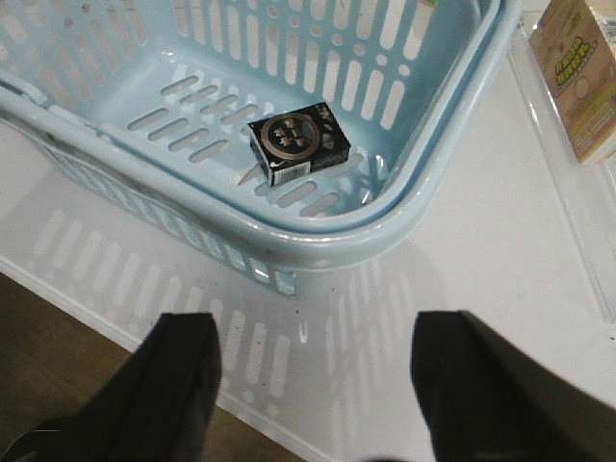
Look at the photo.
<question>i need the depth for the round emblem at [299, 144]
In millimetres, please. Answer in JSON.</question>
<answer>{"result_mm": 398}</answer>
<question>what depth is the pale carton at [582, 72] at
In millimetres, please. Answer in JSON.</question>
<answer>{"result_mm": 416}</answer>
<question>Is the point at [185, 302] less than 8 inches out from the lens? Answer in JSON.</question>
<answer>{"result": false}</answer>
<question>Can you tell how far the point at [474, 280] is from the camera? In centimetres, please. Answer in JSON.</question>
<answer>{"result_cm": 38.3}</answer>
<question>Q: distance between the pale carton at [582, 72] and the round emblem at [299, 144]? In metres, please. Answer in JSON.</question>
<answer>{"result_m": 0.255}</answer>
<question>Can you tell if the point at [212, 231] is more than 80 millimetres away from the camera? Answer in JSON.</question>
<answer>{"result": true}</answer>
